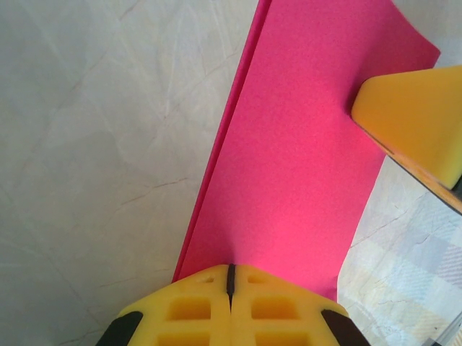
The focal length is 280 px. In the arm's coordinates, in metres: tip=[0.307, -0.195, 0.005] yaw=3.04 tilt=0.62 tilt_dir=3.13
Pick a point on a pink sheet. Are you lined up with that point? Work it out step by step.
Pink sheet: at (292, 171)
Spot straight below the gripper: (229, 281)
Gap right in the image ≈ 0.022 m
Gap up in the image ≈ 0.035 m
Image right, in the arm's axes = (cos(yaw), sin(yaw)) = (cos(3.04), sin(3.04)) = (-0.995, 0.101)
Image up, in the arm's axes = (-sin(yaw), cos(yaw)) = (-0.101, -0.995)
Move = gap right × image right + gap up × image up = 0.022 × (-0.995, 0.101) + 0.035 × (-0.101, -0.995) = (-0.025, -0.033) m
New position = tip + move = (0.307, -0.195) + (-0.025, -0.033) = (0.282, -0.228) m
Length of the move = √((-0.025)² + (-0.033)²) = 0.041 m
Lined up (within 0.02 m)? 0.041 ≥ 0.02, so no
